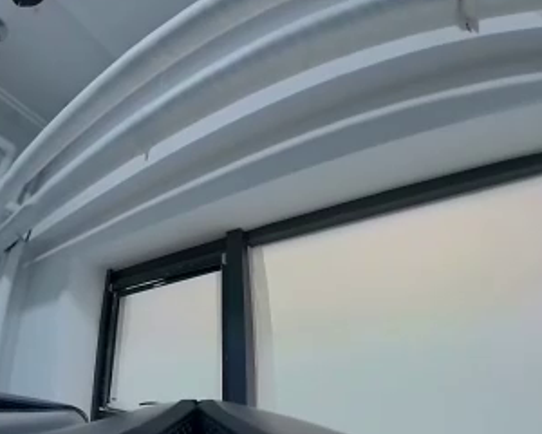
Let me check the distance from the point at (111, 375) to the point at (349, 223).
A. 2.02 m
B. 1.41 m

B

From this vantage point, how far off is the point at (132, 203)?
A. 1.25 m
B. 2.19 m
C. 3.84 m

A

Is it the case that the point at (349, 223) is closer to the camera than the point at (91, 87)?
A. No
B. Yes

A

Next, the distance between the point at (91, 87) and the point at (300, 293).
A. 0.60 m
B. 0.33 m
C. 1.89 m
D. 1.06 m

D

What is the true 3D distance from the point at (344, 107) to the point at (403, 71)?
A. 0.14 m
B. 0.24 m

B

